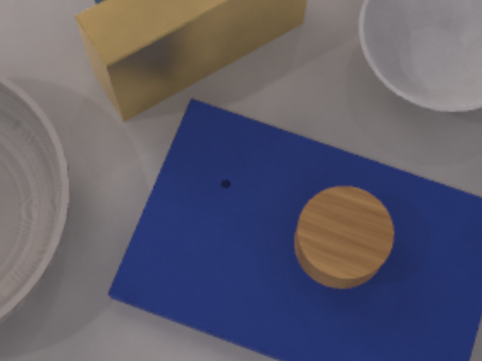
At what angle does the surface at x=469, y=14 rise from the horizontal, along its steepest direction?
45 deg
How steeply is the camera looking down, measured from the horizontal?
71 deg
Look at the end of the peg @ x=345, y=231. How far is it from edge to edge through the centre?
43 millimetres
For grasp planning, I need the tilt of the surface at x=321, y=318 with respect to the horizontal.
0 deg
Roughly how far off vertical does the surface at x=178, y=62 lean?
0 deg
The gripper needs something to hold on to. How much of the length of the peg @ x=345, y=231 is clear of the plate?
21 millimetres
